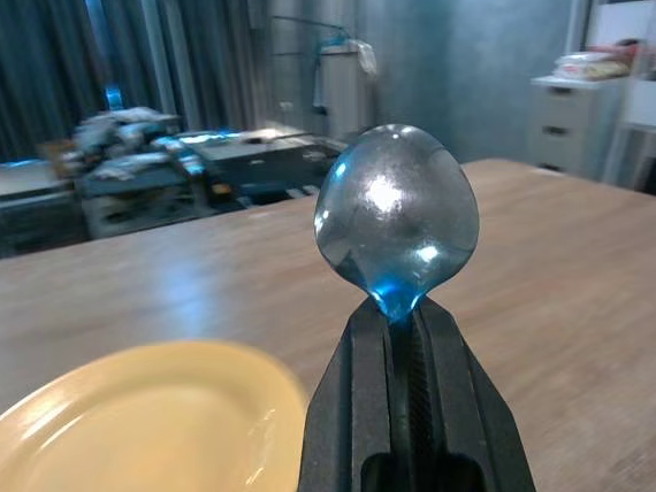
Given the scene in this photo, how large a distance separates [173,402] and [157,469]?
0.057m

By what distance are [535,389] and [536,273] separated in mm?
189

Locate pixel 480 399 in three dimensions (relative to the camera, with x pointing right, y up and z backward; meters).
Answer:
(0.025, -0.025, -0.075)

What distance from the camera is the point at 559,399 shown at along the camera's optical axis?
31.9cm

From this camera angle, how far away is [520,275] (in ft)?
1.584

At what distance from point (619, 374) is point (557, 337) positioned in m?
0.054

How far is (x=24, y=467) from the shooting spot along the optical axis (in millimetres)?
277

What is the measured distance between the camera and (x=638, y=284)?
455mm

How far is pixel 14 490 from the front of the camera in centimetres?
26.4

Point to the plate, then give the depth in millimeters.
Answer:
(132, 438), 301 millimeters

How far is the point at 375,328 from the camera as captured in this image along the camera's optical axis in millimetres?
95

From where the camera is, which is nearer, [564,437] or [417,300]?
[417,300]

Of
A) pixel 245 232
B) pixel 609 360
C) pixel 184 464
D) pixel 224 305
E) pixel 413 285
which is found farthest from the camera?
pixel 245 232

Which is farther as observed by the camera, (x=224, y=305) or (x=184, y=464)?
(x=224, y=305)

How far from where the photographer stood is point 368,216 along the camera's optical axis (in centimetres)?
10.9

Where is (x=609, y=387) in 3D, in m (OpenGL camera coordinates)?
(0.202, -0.102, -0.326)

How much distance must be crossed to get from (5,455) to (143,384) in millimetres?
88

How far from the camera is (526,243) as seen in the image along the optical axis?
557mm
